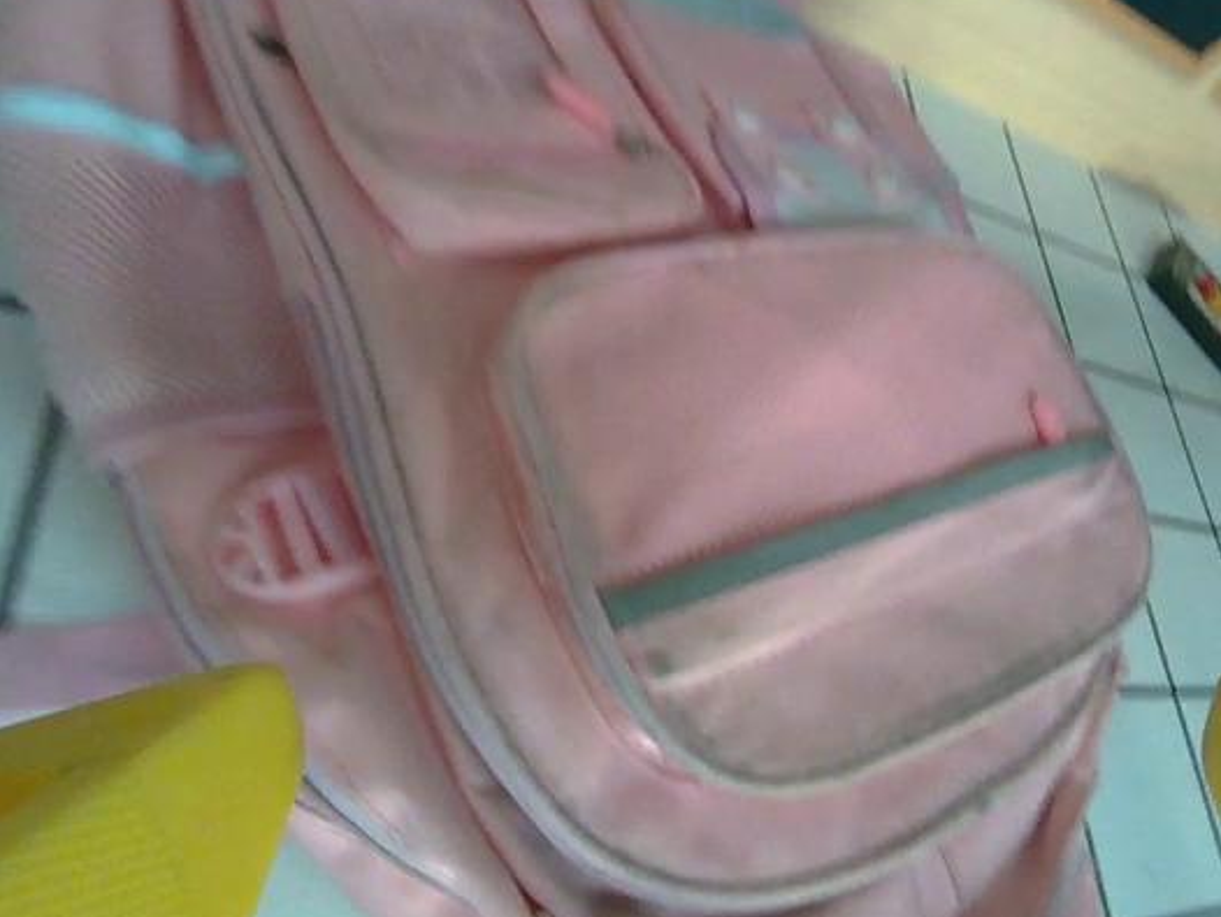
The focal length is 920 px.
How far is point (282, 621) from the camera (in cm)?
21.6
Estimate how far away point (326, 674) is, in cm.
21.2
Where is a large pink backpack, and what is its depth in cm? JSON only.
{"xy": [811, 446], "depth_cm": 24.4}
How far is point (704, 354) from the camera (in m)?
0.243
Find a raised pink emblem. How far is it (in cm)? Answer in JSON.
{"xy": [289, 528], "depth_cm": 22.5}
